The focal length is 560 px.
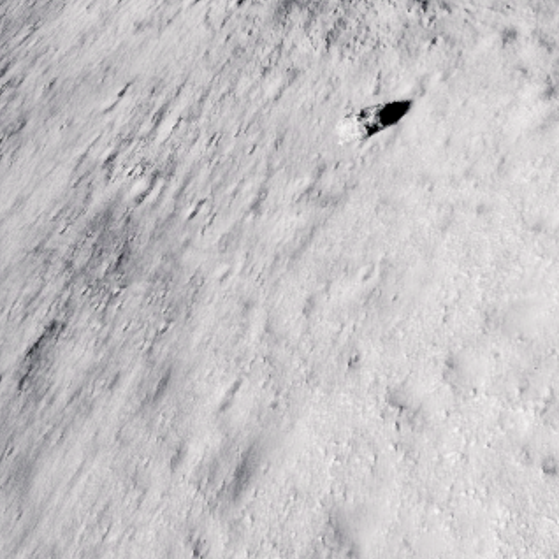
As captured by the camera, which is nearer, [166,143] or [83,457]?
[83,457]

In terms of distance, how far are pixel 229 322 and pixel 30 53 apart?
3562cm

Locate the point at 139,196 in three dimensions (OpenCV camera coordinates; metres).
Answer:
(-5.14, -3.14, 21.82)

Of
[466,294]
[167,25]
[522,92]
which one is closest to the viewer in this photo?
[466,294]

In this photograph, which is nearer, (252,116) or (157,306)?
(157,306)

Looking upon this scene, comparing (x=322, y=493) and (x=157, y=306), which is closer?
(x=322, y=493)

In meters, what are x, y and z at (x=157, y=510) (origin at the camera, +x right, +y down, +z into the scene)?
(-2.27, 4.42, 10.99)

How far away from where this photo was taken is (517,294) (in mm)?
9192

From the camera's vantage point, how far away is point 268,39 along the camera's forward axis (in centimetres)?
2434

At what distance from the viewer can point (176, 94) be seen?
25.9m

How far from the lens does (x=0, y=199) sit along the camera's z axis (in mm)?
27678

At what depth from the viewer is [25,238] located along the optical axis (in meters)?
24.2

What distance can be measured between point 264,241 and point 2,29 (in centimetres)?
4629

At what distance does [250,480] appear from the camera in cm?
1003

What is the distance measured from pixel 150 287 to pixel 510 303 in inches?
446

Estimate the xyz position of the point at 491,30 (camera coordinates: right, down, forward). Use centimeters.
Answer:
(611, -712, 1563)

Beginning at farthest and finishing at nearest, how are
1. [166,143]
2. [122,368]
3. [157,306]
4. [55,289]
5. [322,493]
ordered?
[166,143], [55,289], [157,306], [122,368], [322,493]

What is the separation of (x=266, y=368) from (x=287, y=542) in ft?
12.8

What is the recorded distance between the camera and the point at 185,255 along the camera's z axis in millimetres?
17437

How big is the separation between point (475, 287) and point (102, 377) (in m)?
10.4

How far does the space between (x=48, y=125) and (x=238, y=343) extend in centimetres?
2291

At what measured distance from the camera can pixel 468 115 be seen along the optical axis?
1376 centimetres

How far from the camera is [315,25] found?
74.4 ft
